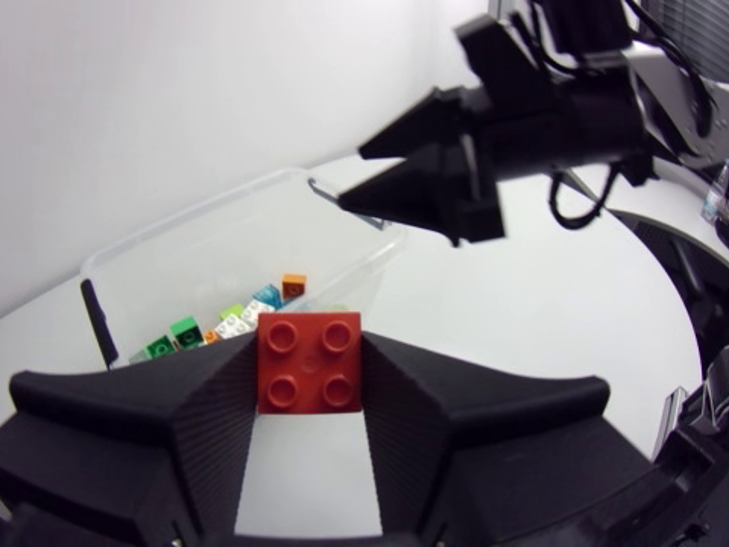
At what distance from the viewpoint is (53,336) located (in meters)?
0.363

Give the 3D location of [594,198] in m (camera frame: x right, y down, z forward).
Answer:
(0.694, -0.201, 0.840)

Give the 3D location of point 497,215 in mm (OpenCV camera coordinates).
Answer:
(62, -26, 149)

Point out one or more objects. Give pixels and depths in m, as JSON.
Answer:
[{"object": "red square duplo brick", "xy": [310, 362], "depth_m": 0.099}]

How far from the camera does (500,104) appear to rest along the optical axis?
0.159 meters

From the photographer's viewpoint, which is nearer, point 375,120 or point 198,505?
point 198,505

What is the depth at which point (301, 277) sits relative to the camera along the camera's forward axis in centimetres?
46.6

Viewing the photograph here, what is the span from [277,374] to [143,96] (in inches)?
21.80

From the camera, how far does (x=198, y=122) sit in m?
0.521

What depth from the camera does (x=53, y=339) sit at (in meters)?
0.360

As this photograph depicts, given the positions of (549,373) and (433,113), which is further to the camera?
(549,373)

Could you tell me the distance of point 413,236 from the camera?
0.612m

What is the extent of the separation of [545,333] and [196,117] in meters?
0.680

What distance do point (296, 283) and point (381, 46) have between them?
26.39 inches

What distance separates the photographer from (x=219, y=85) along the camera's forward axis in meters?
0.511

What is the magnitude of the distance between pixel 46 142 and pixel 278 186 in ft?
1.274

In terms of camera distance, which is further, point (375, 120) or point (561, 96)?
point (375, 120)

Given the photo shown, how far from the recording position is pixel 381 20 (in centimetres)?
69.1
